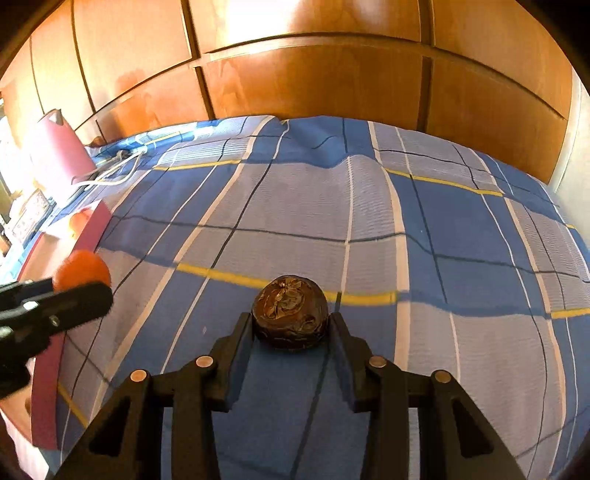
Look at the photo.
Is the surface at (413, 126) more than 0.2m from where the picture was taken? yes
